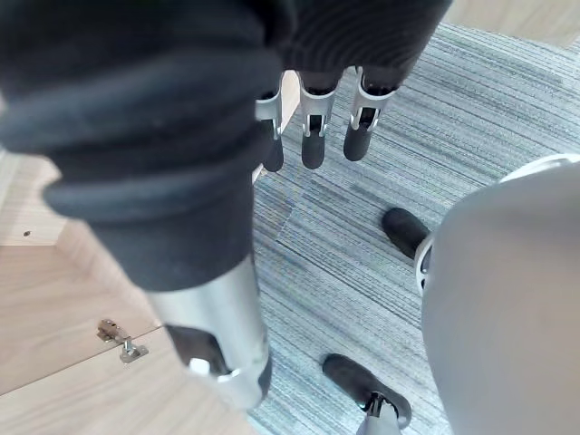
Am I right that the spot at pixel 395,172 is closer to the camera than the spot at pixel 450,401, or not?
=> No.
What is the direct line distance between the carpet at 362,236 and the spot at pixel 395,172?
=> ~5.8 inches.
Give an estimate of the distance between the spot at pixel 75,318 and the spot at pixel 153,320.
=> ~6.1 inches.
